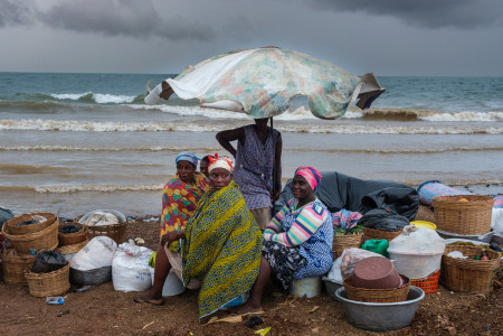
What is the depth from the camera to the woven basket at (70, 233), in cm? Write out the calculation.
Edges: (58, 234), (86, 234)
Real size parallel to the image plane ≈ 27.9 cm
Size in the image = 86 - 58 = 28 px
Focal length ≈ 500 px
Distance = focal length × real size / size in the image = 500 × 27.9 / 28 = 498.2 cm
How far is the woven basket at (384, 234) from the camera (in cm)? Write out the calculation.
Edges: (362, 230), (401, 232)
Real size parallel to the image plane ≈ 37.7 cm
Size in the image = √((401 - 362)² + (232 - 230)²) = 39 px
Distance = focal length × real size / size in the image = 500 × 37.7 / 39 = 483.3 cm
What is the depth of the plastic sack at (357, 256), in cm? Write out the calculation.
Edges: (343, 277), (386, 257)
Real size parallel to the image plane ≈ 37.6 cm
Size in the image = √((386 - 343)² + (277 - 257)²) = 47 px
Distance = focal length × real size / size in the image = 500 × 37.6 / 47 = 400.0 cm
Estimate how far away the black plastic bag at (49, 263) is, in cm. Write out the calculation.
Edges: (31, 266), (68, 261)
Real size parallel to the image plane ≈ 32.2 cm
Size in the image = √((68 - 31)² + (266 - 261)²) = 37 px
Distance = focal length × real size / size in the image = 500 × 32.2 / 37 = 435.1 cm
